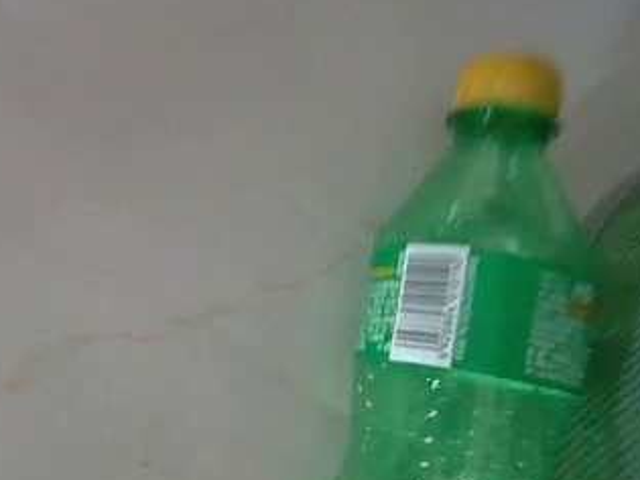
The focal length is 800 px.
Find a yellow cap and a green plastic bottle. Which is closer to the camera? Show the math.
Yellow cap: at (521, 80), depth: about 22.8 cm
Green plastic bottle: at (470, 354), depth: about 20.1 cm
Depths: 20.1 < 22.8
Answer: green plastic bottle
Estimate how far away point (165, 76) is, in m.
0.245
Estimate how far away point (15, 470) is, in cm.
22.9
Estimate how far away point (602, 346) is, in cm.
22.2
